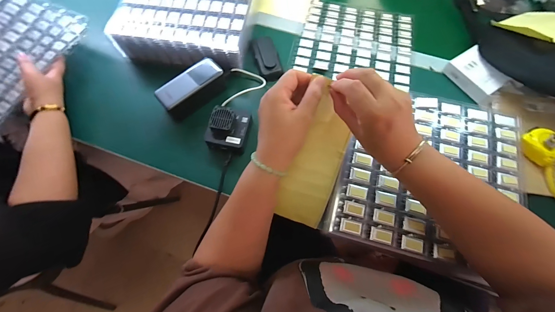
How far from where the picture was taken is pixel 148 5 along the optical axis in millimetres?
506

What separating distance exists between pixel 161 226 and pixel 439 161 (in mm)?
1181

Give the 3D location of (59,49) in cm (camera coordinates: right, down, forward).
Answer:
(-44.2, -21.6, 50.0)

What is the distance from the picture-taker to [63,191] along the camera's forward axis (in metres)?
0.427

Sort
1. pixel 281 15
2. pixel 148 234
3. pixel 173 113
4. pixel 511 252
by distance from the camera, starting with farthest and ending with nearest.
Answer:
pixel 148 234, pixel 281 15, pixel 173 113, pixel 511 252

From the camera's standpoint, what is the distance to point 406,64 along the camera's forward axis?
1.727 ft

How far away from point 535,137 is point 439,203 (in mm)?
305

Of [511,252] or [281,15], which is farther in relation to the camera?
[281,15]

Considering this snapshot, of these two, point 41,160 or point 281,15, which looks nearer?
point 41,160

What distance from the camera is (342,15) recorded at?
22.97 inches

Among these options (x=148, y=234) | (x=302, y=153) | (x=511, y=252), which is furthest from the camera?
(x=148, y=234)

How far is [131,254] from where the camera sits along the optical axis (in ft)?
3.486

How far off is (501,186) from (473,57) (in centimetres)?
27.9

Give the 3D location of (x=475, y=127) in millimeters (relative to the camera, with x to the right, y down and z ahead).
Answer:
(321, -46, 401)

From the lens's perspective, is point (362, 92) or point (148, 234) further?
point (148, 234)

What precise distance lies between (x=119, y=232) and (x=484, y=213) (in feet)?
3.906

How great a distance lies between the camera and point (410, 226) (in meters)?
0.350

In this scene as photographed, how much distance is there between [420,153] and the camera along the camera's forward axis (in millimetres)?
289

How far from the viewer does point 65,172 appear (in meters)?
0.438

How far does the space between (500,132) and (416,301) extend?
0.302 meters

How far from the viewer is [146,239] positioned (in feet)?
3.638

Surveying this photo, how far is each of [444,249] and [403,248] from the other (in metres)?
0.055

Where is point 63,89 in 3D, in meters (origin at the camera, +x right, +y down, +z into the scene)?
(-0.423, -0.132, 0.487)
